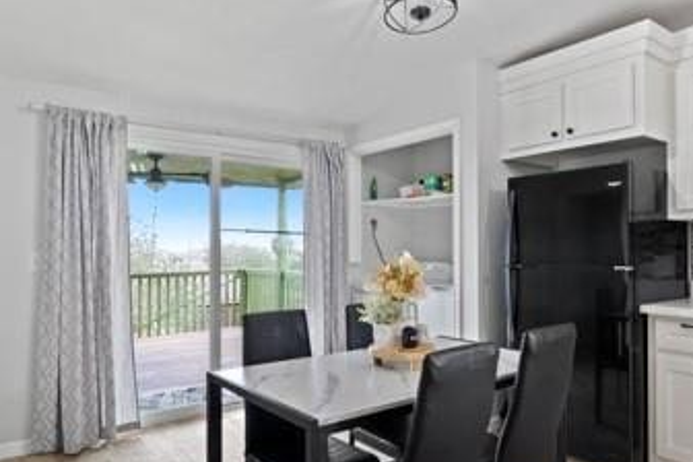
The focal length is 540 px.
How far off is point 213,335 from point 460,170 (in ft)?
7.59

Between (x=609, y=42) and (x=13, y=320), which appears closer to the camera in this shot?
(x=609, y=42)

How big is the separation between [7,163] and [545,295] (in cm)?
340

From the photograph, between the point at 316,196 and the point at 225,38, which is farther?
the point at 316,196

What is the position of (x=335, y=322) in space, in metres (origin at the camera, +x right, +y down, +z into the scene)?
(-0.09, 0.80, 4.69)

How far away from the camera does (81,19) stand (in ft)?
9.23

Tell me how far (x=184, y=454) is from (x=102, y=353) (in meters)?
0.86

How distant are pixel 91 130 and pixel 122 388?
5.75ft

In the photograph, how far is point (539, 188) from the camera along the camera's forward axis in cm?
318

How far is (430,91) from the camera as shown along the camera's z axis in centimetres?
388

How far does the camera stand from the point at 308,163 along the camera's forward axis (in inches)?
185

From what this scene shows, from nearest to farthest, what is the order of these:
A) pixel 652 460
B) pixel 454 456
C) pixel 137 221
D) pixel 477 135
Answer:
pixel 454 456, pixel 652 460, pixel 477 135, pixel 137 221

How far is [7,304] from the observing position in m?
3.48

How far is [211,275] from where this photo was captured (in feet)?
14.2

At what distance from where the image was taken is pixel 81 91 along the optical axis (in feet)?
12.4

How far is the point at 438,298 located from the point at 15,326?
2778mm

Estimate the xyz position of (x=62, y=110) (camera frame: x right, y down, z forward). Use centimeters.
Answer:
(-182, -77, 360)

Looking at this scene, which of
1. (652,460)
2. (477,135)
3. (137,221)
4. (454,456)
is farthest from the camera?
(137,221)

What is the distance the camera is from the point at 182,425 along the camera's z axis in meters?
3.95

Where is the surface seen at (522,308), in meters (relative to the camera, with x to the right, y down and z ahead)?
(1.08, 0.47, 3.25)

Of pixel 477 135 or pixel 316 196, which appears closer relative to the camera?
pixel 477 135

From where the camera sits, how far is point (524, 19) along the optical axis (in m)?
2.90

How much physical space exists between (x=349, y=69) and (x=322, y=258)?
168 centimetres
